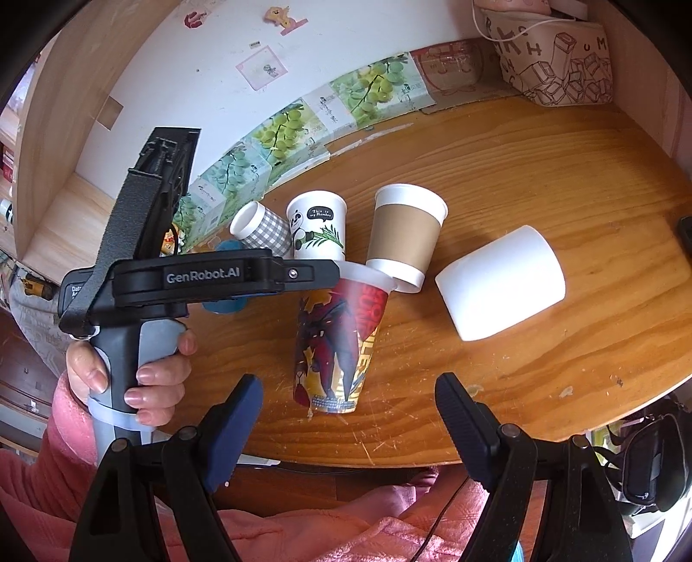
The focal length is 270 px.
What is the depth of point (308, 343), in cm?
20.1
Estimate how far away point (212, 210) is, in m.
0.600
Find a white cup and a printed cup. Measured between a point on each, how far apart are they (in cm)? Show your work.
White cup: pixel (513, 278), depth ≈ 15.5 cm
Printed cup: pixel (340, 320), depth ≈ 19.4 cm
Offset in the image plane ≈ 12.0 cm
Depth offset = 19.4 - 15.5 = 3.9 cm
Straight-line distance = sqrt(offset in the image plane^2 + depth offset^2) = sqrt(12.0^2 + 3.9^2) = 12.6 cm
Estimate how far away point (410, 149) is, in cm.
32.9
